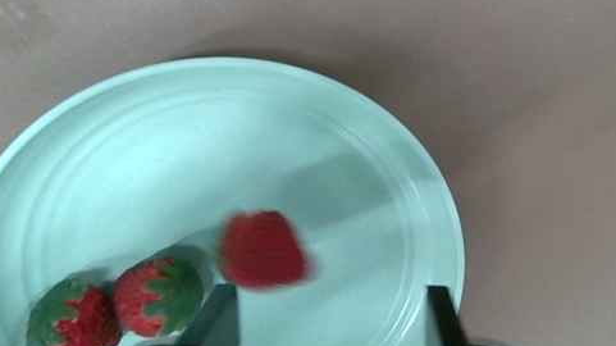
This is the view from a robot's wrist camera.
1. Find the gripper-frame vertical offset from the pointing axis to the strawberries @ (263, 251). Report lengths in inches. Leave out the unit. Count down as positive.
-0.3
2. What is the projected distance from the fingertips to the strawberries @ (263, 251) along the approach direction? Report lengths in inches. Leave out the unit.
1.2
3. The strawberries @ (263, 251) is to the right of the end effector, true?
no
